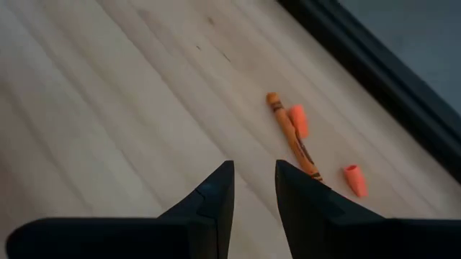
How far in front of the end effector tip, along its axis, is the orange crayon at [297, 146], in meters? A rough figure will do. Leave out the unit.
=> 0.06
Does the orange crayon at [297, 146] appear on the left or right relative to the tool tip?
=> right
